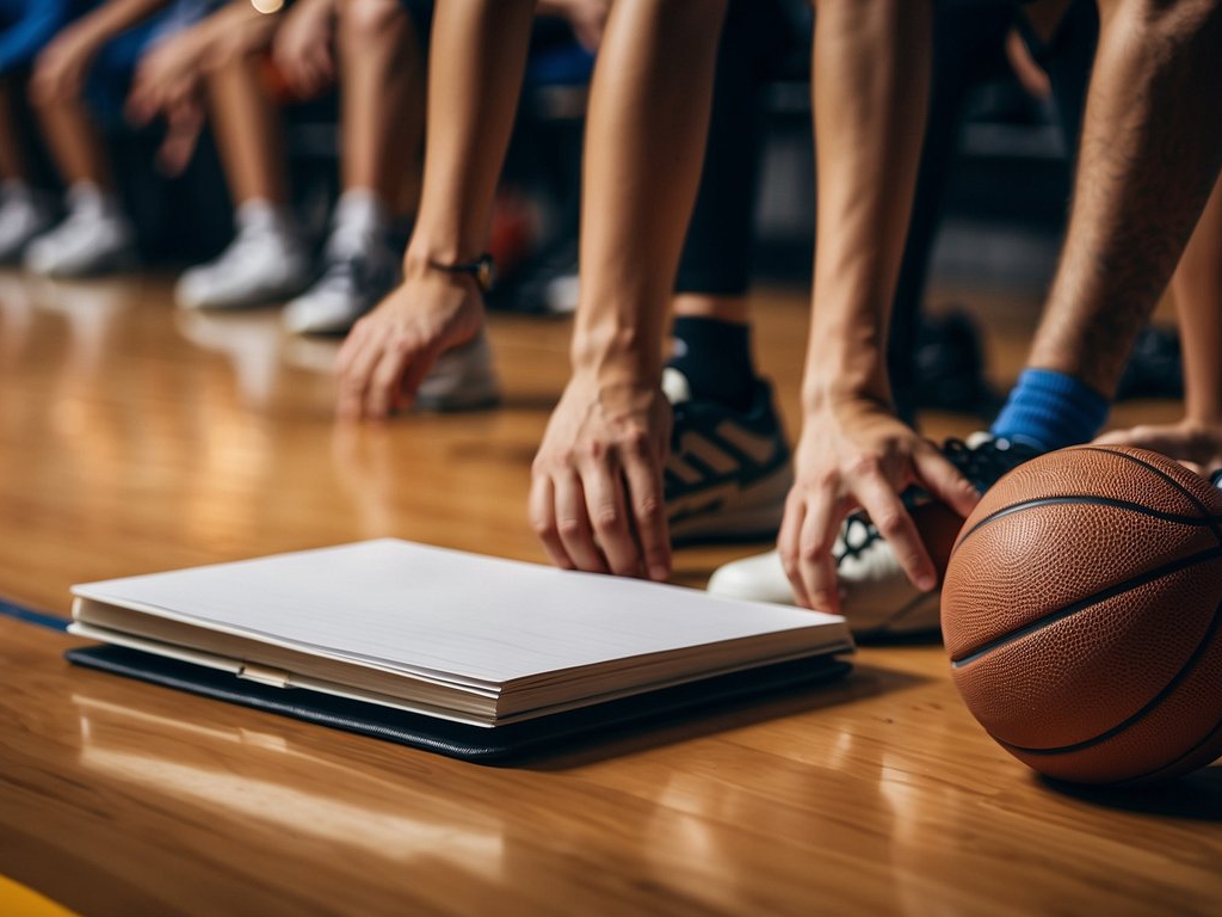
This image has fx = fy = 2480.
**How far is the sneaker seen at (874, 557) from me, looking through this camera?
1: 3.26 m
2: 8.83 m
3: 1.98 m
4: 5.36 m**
3

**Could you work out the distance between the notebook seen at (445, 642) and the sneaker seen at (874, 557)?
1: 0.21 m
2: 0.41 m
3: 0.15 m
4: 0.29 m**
2

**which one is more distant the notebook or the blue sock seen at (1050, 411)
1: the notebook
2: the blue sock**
2

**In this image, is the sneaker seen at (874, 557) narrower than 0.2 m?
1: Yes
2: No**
1

